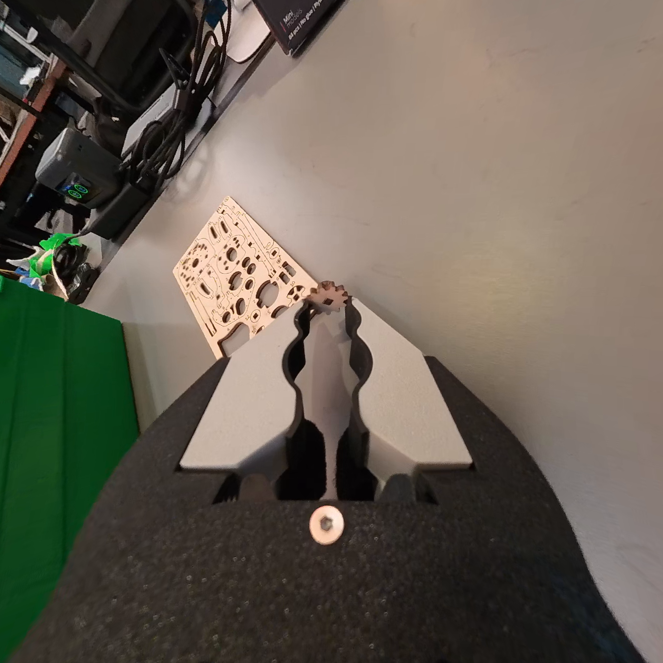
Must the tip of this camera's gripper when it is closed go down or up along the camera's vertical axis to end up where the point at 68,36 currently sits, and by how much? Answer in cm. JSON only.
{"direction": "up", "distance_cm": 116.3}

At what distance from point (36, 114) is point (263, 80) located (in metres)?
1.84

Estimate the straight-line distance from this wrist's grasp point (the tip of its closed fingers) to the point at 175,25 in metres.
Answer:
1.75

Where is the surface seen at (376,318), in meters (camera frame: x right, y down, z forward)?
(0.019, -0.005, 0.115)

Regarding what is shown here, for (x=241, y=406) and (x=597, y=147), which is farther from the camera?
(x=597, y=147)

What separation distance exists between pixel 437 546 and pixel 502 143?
0.17 metres

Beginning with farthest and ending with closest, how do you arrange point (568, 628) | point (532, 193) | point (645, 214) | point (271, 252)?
1. point (271, 252)
2. point (532, 193)
3. point (645, 214)
4. point (568, 628)

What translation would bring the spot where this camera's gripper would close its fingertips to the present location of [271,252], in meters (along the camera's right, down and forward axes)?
(-0.043, -0.042, 0.048)

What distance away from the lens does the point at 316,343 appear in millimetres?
164

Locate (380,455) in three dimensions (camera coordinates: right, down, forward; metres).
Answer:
(0.012, 0.031, 0.070)

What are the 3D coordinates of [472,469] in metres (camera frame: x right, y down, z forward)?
(0.032, 0.031, 0.063)

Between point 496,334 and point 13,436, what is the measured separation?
0.27m

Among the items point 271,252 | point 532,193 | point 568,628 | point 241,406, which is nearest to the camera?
point 568,628

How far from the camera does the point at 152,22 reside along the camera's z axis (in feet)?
3.68

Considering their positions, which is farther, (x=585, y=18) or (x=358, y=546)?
(x=585, y=18)

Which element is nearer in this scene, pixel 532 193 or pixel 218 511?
pixel 218 511

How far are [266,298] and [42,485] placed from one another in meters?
0.17

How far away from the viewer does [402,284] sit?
0.14 m

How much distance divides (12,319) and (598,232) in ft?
1.17

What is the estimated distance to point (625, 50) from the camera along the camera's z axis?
12.0 centimetres

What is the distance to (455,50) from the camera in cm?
16.7

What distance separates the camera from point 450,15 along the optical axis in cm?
17.6

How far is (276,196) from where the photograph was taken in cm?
22.1

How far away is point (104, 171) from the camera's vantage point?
12.77 inches

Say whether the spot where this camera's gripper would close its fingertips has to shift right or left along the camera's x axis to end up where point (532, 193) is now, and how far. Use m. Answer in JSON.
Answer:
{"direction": "right", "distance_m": 0.090}

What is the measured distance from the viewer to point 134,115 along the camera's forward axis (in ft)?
4.12

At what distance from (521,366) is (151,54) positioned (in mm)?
1823
